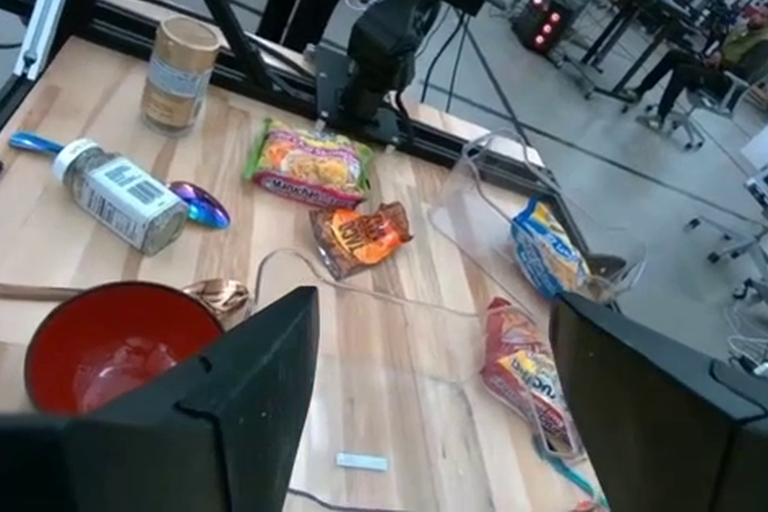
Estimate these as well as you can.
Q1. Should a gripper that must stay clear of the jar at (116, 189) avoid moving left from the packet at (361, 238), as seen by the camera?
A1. yes

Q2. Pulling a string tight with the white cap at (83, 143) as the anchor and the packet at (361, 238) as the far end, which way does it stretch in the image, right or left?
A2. right

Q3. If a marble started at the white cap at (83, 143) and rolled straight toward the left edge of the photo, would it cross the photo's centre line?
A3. no

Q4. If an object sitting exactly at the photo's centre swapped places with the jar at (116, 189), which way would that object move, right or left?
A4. left

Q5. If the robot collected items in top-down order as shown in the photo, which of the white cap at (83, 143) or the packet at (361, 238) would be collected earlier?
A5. the white cap

